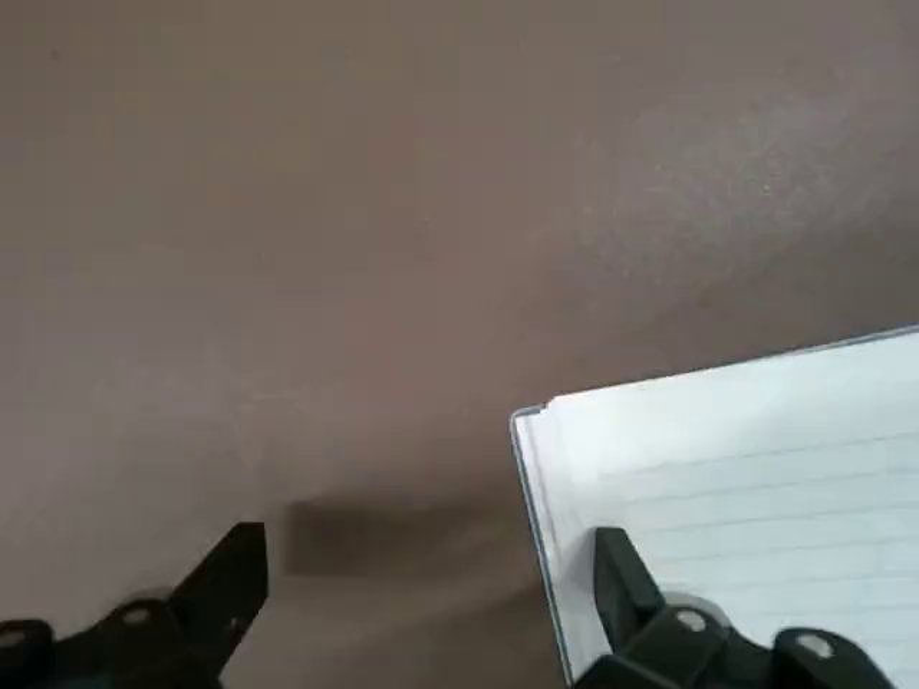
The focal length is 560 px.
(1) Work out how the tool tip must move in its own frame to touch the notebook. Answer in cm.
Solution: Right by 8.3 centimeters, up by 2.1 centimeters and back by 1.3 centimeters
